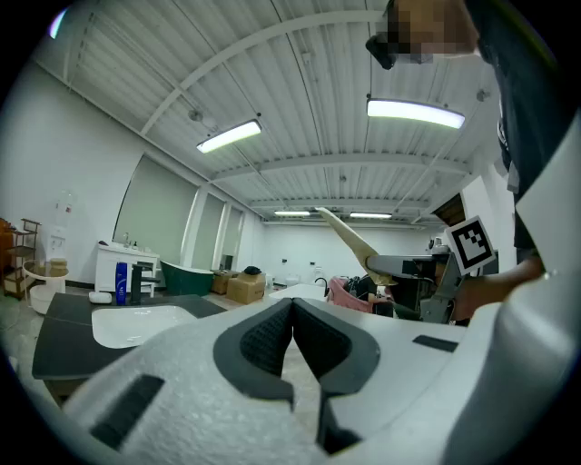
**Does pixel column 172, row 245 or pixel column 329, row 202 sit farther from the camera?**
pixel column 329, row 202

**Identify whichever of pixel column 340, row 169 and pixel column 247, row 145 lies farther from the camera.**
pixel column 340, row 169

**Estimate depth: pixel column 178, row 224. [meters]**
2.73

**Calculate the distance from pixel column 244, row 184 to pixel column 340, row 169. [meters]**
2.55

